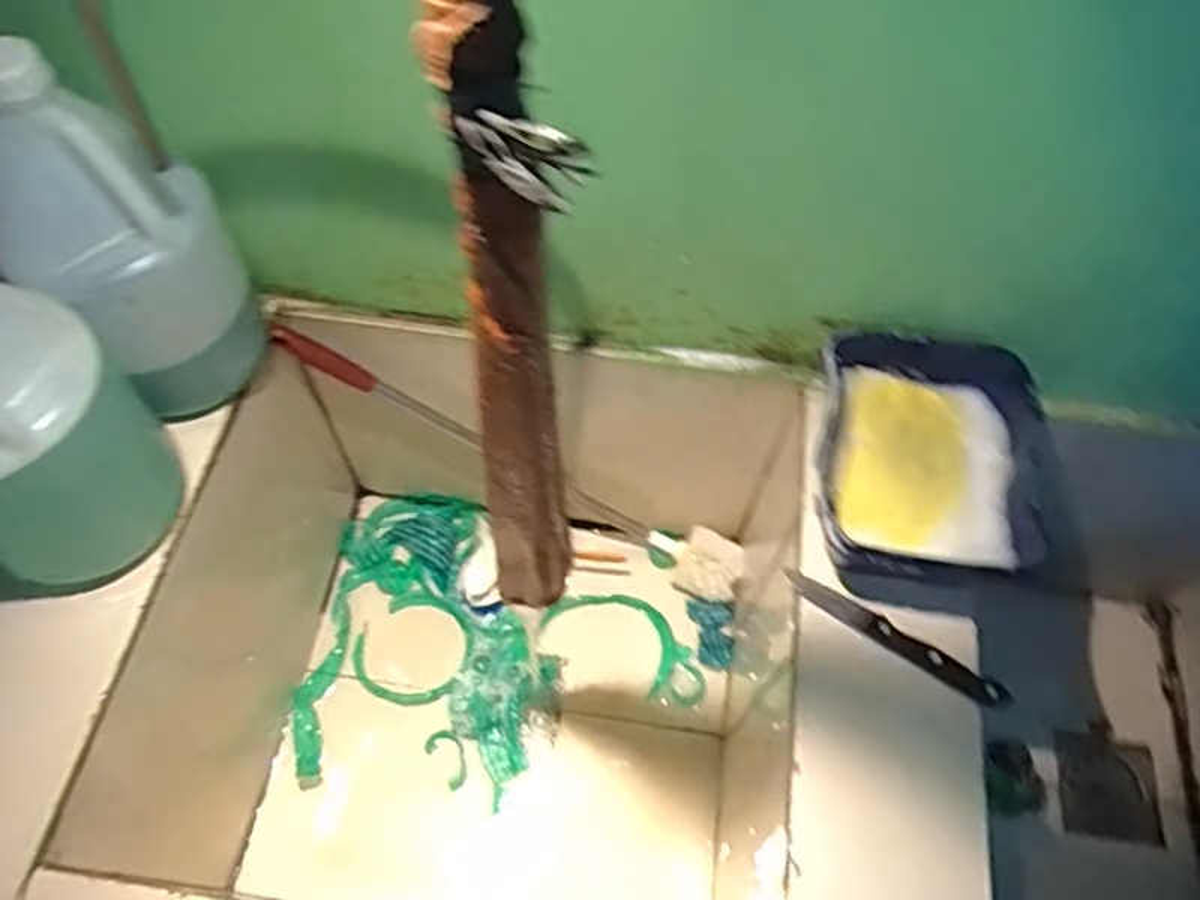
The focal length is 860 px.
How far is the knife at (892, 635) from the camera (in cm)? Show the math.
Edge pixels: (784, 572), (1009, 703)
Physical size across the view ≈ 19.6 cm
Apparent size = √((1009 - 784)² + (703 - 572)²) = 260 px
Depth = focal length × physical size / apparent size = 860 × 19.6 / 260 = 64.8 cm
